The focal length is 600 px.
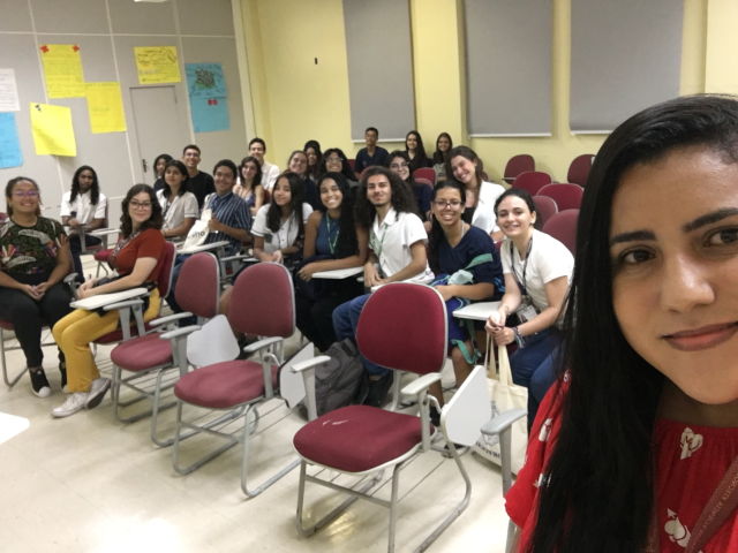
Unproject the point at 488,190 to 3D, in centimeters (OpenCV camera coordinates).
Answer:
(89, -64, 448)

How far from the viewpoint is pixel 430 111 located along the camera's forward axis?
315 inches

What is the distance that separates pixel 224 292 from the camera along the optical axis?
442 centimetres

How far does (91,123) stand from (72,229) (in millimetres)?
3082

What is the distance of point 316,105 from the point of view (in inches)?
382

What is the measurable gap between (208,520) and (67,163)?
22.9 ft

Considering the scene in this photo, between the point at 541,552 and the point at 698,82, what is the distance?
6.02 meters

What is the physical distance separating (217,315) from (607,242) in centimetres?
296

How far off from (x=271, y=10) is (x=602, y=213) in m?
10.3

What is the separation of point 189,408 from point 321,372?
42.2 inches

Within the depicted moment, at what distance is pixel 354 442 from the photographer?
2105 millimetres

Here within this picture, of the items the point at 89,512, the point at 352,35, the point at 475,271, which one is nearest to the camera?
the point at 89,512

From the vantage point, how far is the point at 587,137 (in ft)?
21.5

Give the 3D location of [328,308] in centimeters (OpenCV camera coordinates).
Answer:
(-26, 20, 382)

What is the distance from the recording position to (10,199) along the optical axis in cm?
394

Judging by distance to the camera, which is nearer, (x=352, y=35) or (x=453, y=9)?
(x=453, y=9)

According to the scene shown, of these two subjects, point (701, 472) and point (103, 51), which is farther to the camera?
point (103, 51)

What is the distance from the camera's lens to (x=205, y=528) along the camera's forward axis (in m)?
2.46

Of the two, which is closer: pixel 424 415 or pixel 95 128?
pixel 424 415

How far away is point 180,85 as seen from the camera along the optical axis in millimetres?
9188

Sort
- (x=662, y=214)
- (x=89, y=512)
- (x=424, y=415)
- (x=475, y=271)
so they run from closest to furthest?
(x=662, y=214), (x=424, y=415), (x=89, y=512), (x=475, y=271)

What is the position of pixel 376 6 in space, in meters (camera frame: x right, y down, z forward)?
(0.10, -3.69, 8.22)

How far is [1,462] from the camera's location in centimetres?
313
